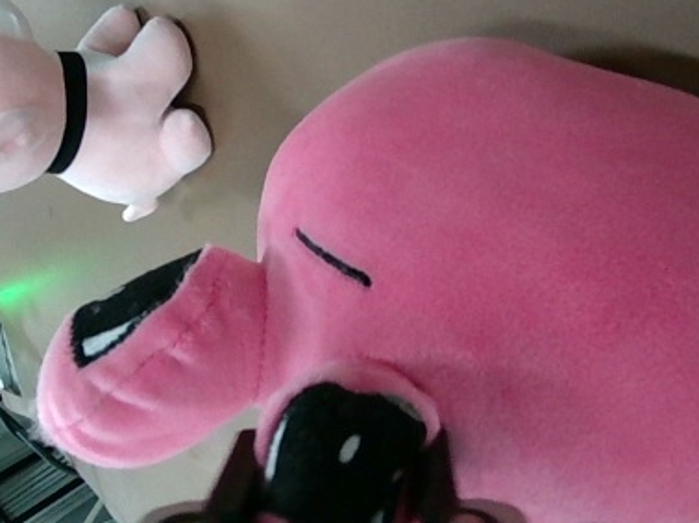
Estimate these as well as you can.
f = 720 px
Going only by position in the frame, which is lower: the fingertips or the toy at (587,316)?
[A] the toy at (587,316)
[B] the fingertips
[B]
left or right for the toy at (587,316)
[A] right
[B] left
[A]
